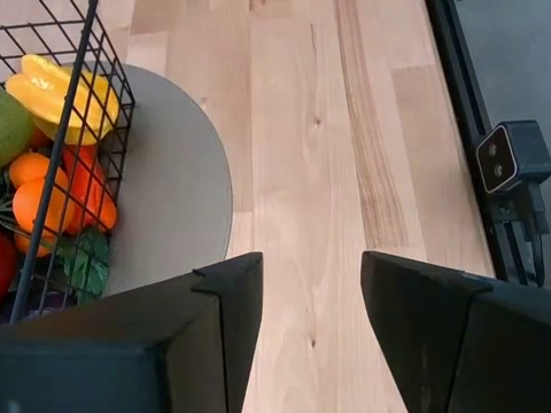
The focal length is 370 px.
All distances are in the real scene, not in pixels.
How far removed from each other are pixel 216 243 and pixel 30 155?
0.547ft

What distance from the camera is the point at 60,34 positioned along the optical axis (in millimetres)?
474

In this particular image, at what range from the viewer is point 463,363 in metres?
0.061

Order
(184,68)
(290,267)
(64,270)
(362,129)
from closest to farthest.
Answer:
(64,270) → (290,267) → (362,129) → (184,68)

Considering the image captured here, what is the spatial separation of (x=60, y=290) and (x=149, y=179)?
126 millimetres

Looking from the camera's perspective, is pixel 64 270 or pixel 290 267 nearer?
pixel 64 270

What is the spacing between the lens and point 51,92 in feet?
1.027

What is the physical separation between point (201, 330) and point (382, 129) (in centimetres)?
34.1

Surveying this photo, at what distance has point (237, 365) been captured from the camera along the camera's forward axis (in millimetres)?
76

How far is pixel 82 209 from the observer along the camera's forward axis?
293 millimetres

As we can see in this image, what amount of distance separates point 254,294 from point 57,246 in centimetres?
21.5

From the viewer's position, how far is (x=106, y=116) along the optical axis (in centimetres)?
33.2

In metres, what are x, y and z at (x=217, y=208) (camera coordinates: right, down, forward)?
(-0.053, 0.002, 0.342)

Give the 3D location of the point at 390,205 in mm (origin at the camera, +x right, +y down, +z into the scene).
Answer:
(101, 0, 325)

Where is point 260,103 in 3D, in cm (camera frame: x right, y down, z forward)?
(-1.6, -10.7, 39.0)

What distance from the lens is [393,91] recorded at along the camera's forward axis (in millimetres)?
378

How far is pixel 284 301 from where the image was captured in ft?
0.986

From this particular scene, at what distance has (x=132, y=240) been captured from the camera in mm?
337

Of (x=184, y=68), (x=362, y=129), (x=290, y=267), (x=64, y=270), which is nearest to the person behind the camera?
(x=64, y=270)

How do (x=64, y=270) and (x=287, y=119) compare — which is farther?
(x=287, y=119)

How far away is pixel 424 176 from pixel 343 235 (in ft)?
0.306

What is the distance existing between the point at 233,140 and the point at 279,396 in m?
0.235
